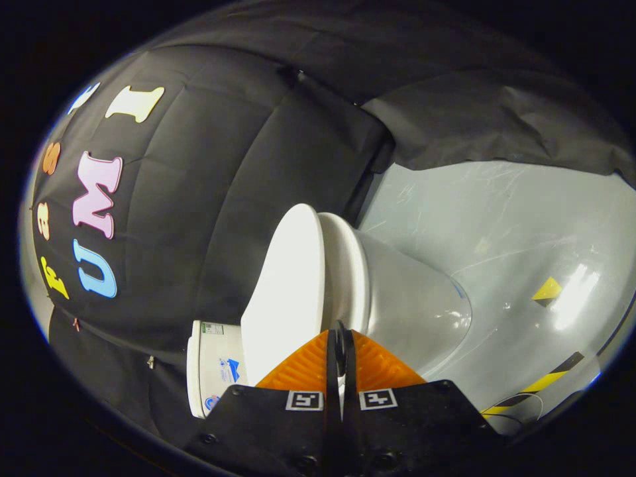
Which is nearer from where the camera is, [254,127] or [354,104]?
[254,127]

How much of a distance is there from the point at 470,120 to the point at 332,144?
598 millimetres

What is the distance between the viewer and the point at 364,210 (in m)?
1.088

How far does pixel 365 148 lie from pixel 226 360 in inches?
43.61

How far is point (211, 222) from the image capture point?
0.787 m

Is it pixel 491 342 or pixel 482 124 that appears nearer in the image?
pixel 491 342

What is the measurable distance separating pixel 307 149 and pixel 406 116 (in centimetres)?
45.2

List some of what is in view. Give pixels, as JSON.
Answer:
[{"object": "seat", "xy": [343, 265]}, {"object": "toilet lid", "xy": [280, 285]}]

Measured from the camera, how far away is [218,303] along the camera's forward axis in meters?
0.960

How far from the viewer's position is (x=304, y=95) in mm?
687

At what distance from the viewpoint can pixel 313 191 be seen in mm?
930

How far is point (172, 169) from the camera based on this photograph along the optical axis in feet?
2.025

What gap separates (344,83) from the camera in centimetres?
63.7

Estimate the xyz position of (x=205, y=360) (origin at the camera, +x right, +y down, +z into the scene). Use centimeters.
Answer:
(-30.0, 35.3, 39.8)

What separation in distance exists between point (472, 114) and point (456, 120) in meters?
0.083

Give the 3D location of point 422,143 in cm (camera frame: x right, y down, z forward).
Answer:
(44.7, -48.7, 77.0)

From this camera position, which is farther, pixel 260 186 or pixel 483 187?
pixel 260 186

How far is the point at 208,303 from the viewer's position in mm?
931
